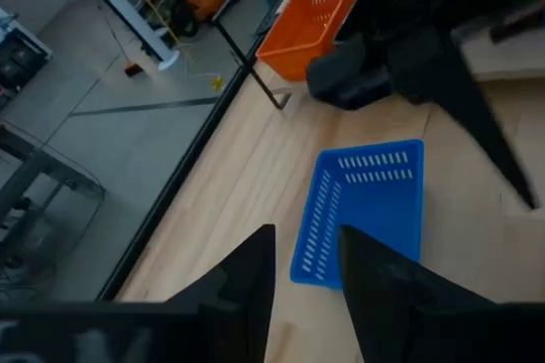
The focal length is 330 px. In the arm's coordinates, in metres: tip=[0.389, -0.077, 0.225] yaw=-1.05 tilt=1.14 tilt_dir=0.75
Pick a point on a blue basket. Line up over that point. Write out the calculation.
Blue basket: pixel (365, 211)
Going straight down, the gripper lands: below the picture
Error right in the picture: about -0.013 m
Error up in the picture: about 0.166 m
Picture right, in the arm's axes = (cos(yaw), sin(yaw)) = (cos(-1.05), sin(-1.05)) = (0.498, -0.867)
Picture up, in the arm's axes = (-sin(yaw), cos(yaw)) = (0.867, 0.498)
Move = error right * picture right + error up * picture up = -0.013 * (0.498, -0.867) + 0.166 * (0.867, 0.498) = (0.137, 0.094) m
New position = tip + move = (0.389, -0.077) + (0.137, 0.094) = (0.526, 0.017) m
Length of the move = sqrt(0.137^2 + 0.094^2) = 0.166 m
Lined up to begin with (within 0.02 m)? 0.166 >= 0.02, so no
